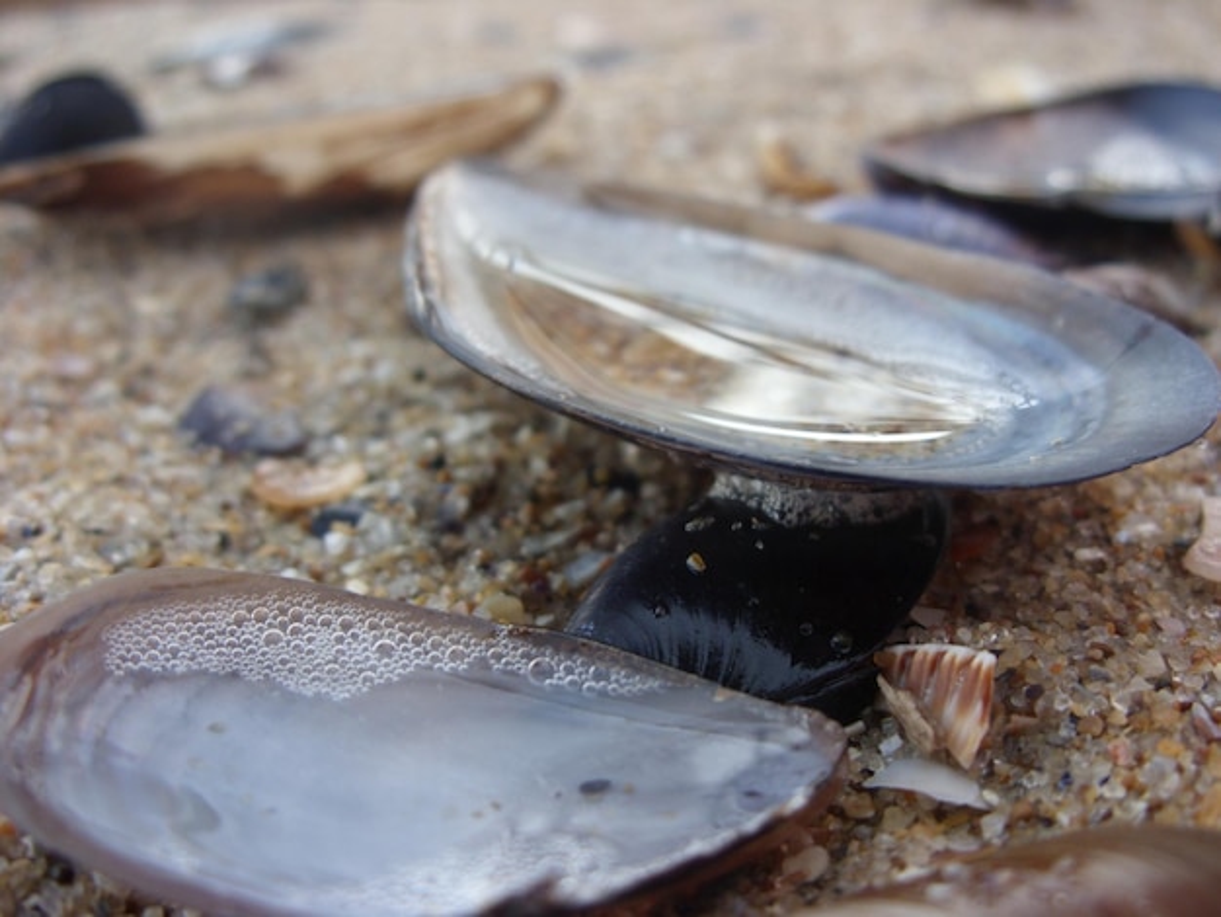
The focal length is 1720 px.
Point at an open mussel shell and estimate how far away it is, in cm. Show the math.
Location: (792, 338)
Endpoints: (406, 262), (1214, 414)
Size in pixels = √((1214 − 406)² + (414 − 262)²) = 822 px
Actual size ≈ 5.8 cm
Depth = focal length × actual size / size in pixels = 1720 × 5.8 / 822 = 12.1 cm
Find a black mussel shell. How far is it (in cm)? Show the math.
Location: (771, 596)
Endpoints: (572, 619), (927, 584)
Size in pixels = √((927 − 572)² + (619 − 584)²) = 357 px
Actual size ≈ 2.1 cm
Depth = focal length × actual size / size in pixels = 1720 × 2.1 / 357 = 10.1 cm
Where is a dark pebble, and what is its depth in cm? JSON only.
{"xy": [240, 424], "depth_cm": 13.1}
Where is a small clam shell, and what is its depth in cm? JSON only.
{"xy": [943, 693], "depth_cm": 9.9}
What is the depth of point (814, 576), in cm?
10.5
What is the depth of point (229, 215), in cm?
16.1
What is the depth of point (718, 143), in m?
0.175
